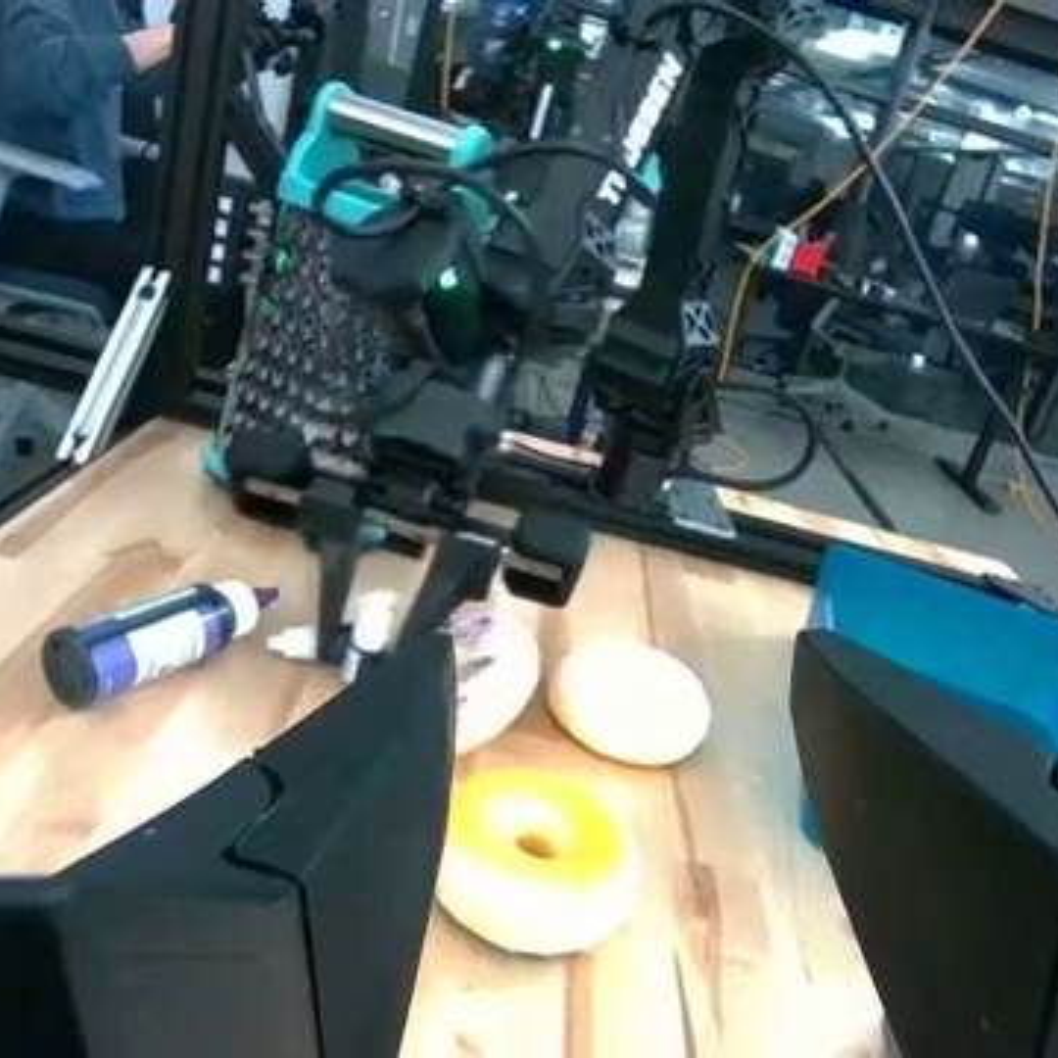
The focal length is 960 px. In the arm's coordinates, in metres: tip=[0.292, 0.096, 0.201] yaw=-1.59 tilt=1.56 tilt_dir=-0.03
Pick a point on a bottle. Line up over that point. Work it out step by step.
Bottle: pixel (145, 642)
Going straight down, the gripper lands: below the image
Gap right in the image ~ -0.151 m
Gap up in the image ~ 0.263 m
Image right, in the arm's axes = (cos(yaw), sin(yaw)) = (cos(-1.59), sin(-1.59)) = (-0.019, -1.000)
Image up, in the arm's axes = (-sin(yaw), cos(yaw)) = (1.000, -0.019)
Move = gap right * image right + gap up * image up = -0.151 * (-0.019, -1.000) + 0.263 * (1.000, -0.019) = (0.266, 0.146) m
Goal = tip + move = (0.292, 0.096) + (0.266, 0.146) = (0.558, 0.242) m
Distance to move = sqrt(0.266**2 + 0.146**2) = 0.303 m
Already lined up (within 0.02 m)? 0.303 >= 0.02, so no
